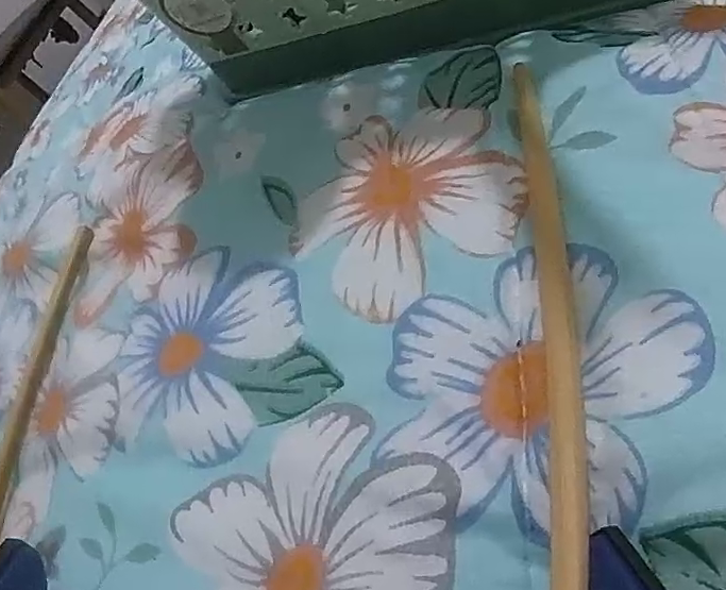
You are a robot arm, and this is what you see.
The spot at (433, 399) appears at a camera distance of 13.5 centimeters.
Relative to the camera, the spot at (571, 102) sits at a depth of 16.1 centimeters.
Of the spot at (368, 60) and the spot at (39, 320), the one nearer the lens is the spot at (368, 60).
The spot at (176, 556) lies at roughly 14.5 centimeters from the camera.
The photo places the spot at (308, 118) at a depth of 20.7 centimeters.
